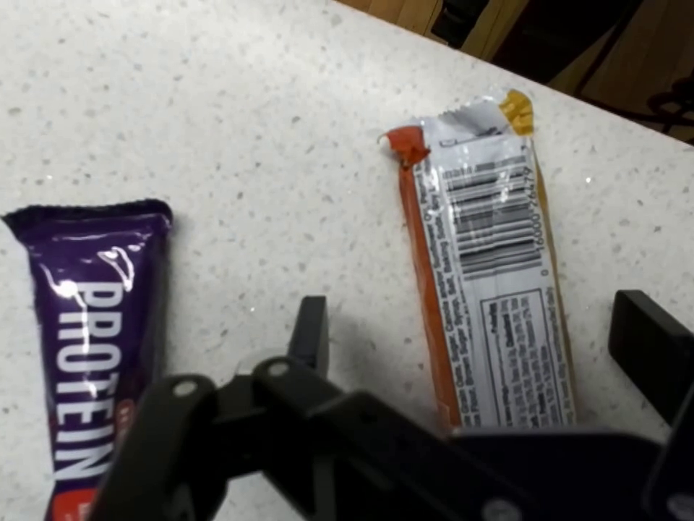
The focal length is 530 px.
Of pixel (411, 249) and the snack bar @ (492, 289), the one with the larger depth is pixel (411, 249).
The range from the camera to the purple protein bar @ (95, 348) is 16 centimeters.
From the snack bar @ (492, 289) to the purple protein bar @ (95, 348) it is 12 centimeters.
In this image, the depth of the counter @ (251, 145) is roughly 18 centimeters.
